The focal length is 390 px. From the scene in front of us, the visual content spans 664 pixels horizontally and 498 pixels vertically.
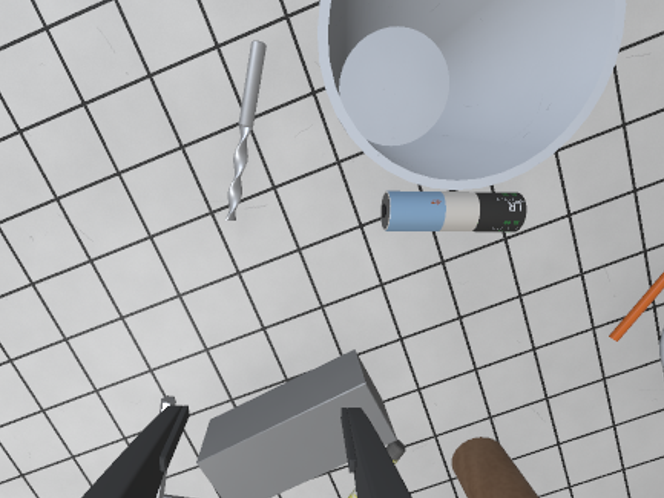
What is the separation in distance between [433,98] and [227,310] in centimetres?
16.0

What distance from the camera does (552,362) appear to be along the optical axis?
253 mm

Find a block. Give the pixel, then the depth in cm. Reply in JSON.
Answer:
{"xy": [289, 432], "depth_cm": 20.3}

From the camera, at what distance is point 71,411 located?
0.749 ft

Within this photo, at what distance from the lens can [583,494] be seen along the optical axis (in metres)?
0.279

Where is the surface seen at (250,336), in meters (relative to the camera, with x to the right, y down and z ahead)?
(-0.050, 0.053, 0.229)

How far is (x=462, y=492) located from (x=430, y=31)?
11.19 inches

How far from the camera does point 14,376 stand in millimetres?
220

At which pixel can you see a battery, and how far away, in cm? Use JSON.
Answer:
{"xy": [453, 212], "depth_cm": 20.3}

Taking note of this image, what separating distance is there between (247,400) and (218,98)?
0.581ft

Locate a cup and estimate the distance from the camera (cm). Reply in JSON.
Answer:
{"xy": [470, 29], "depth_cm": 17.7}

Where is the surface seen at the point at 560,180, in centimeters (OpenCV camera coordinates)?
(12.4, -3.7, 22.7)

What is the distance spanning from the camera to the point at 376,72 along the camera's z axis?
0.658 feet

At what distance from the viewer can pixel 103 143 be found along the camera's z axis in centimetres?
19.7

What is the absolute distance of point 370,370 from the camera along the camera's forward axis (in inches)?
9.52

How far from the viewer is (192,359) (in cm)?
22.9
